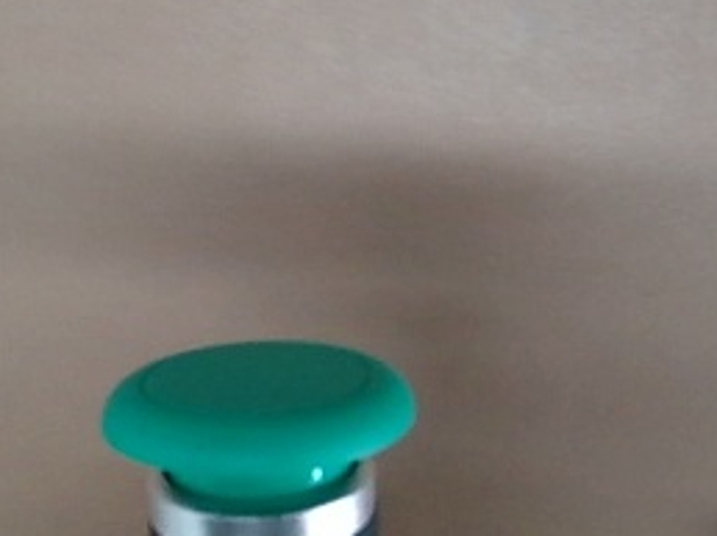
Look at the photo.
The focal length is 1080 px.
Give me the depth of the green button at pixel column 259, row 412. Tell me briefly.
That's 5.2 inches.
Checking: how far is the surface at column 176, row 256 from my camera right now? Tell me briefly.
I'd say 11.1 inches.
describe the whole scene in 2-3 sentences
A green mushroom-style push button with a wide rounded cap sits in a shiny silver collar at the bottom of the frame, left of center. Behind it is a plain brownish-grey surface with soft, blurry shadows across it. Nothing else stands out in view.
Estimate the camera's range to the surface at column 482, row 40. Tell me briefly.
Its depth is about 10.6 inches.
In this photo, does the surface at column 404, row 315 lie less than 20 inches from the point the shot was taken from?
Yes.
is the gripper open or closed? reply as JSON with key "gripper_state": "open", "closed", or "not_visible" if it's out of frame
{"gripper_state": "not_visible"}
